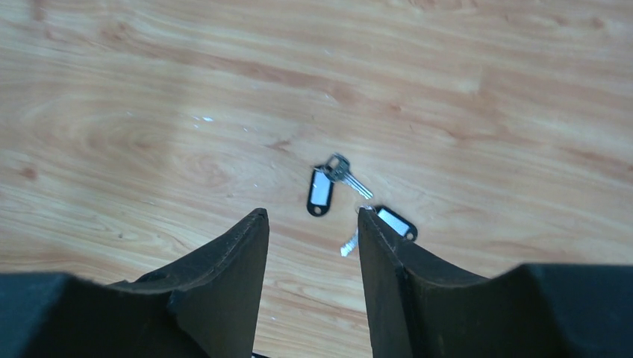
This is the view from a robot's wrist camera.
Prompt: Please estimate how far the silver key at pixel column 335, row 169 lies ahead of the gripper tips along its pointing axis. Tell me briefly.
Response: Roughly 112 mm ahead of the tips.

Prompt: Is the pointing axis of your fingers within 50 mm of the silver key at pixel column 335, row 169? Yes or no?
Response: No

